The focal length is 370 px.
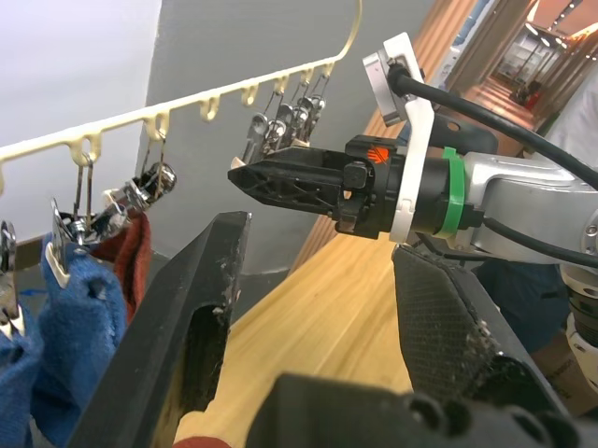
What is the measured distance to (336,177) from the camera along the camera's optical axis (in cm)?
20.6

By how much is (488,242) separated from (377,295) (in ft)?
0.978

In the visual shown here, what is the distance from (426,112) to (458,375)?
15.5cm

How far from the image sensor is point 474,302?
0.070m

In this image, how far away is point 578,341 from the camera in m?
0.293

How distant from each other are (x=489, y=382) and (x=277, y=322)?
38.0 cm

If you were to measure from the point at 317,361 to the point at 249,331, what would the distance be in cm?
8.1

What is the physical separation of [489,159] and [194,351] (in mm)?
198

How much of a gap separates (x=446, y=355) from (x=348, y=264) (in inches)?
18.39

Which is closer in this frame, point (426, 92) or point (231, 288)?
point (231, 288)

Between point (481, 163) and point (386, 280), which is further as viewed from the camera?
point (386, 280)

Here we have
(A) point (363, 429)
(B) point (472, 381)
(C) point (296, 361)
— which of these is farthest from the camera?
(C) point (296, 361)

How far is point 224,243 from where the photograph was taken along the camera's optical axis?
0.078 m

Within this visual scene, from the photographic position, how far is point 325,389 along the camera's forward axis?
0.151ft

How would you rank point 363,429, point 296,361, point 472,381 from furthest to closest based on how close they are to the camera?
point 296,361 > point 472,381 > point 363,429

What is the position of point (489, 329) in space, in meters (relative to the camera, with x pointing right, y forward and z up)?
(0.033, 0.064, -0.018)

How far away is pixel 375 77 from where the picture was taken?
18.9 centimetres

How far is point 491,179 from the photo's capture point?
0.203m

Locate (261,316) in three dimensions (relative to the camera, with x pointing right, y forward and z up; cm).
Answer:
(-4.2, 42.9, -10.7)

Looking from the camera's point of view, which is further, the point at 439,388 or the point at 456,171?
the point at 456,171

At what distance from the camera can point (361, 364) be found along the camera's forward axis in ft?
1.317

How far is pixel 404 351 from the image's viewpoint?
0.300 ft

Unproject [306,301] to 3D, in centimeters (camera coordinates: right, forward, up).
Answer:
(1.2, 46.4, -9.7)
